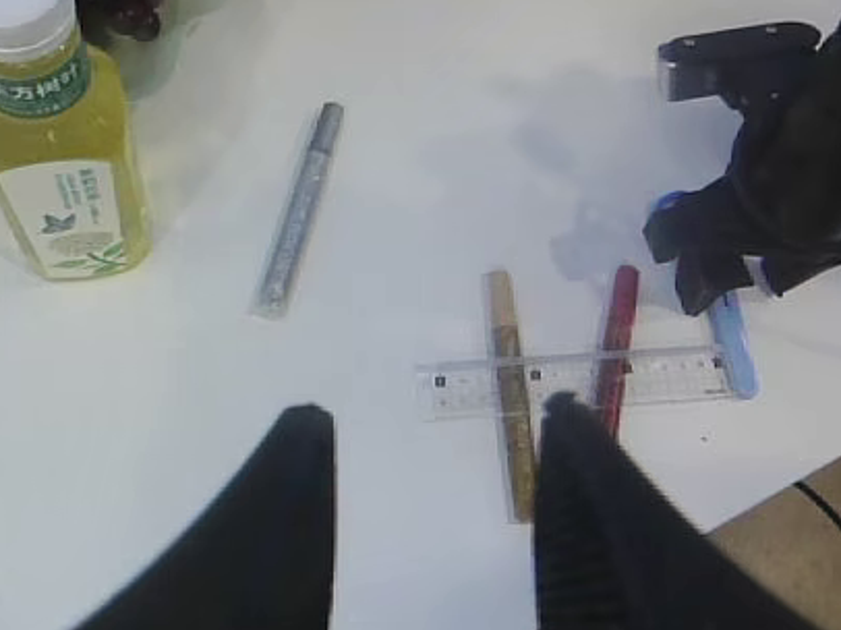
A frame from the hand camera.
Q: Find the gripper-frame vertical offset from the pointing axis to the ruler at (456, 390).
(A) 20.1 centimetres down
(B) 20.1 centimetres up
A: A
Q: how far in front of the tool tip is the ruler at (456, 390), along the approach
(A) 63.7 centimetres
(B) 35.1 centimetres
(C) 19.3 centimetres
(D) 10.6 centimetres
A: B
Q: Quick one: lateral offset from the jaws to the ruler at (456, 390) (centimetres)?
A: 1.4 centimetres to the right
